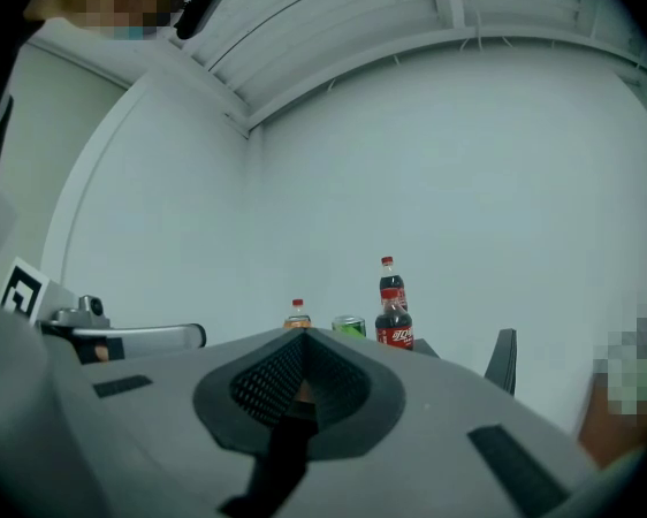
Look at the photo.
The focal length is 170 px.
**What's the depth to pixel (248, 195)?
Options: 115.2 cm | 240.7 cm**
115.2 cm

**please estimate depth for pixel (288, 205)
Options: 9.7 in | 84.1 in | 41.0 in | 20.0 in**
41.0 in

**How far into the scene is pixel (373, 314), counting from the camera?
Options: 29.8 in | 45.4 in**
29.8 in

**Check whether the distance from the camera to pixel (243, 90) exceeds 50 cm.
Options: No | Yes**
Yes

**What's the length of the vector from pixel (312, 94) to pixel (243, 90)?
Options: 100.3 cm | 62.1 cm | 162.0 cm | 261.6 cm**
62.1 cm

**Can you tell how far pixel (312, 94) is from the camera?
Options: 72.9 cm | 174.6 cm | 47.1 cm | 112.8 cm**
112.8 cm

